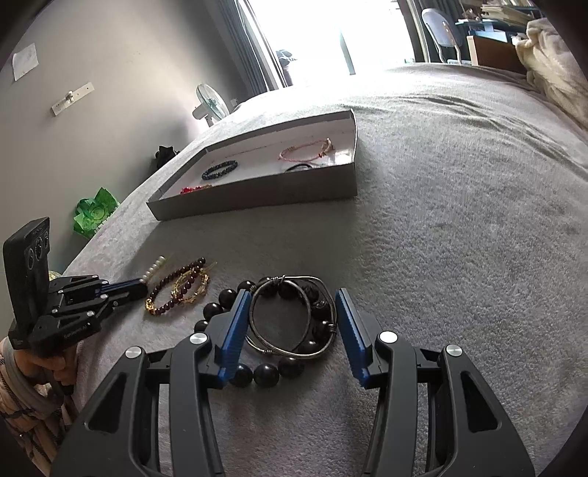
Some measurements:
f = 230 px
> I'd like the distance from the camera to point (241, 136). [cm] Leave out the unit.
37.8
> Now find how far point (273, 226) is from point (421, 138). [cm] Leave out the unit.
22.7
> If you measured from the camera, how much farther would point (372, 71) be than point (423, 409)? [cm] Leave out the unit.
68.8
